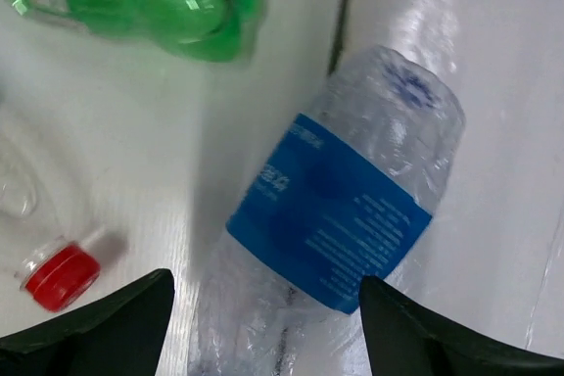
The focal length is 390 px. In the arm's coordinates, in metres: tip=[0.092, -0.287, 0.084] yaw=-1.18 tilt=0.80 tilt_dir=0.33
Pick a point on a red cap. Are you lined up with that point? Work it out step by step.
Red cap: at (63, 278)
Where the gripper would land, going straight down: (263, 270)
Offset right in the picture ≈ -0.092 m
Offset up in the picture ≈ -0.004 m
Picture right, in the arm's axes = (cos(yaw), sin(yaw)) = (cos(-1.18), sin(-1.18)) = (0.381, -0.925)
Picture up, in the arm's axes = (-sin(yaw), cos(yaw)) = (0.925, 0.381)
Move = offset right * picture right + offset up * picture up = -0.092 * (0.381, -0.925) + (-0.004) * (0.925, 0.381) = (-0.039, 0.084) m
Target = tip + move = (0.092, -0.287) + (-0.039, 0.084) = (0.053, -0.203) m
Distance to move = sqrt((-0.039)^2 + 0.084^2) = 0.093 m
Lined up (within 0.02 m)? 0.093 >= 0.02, so no
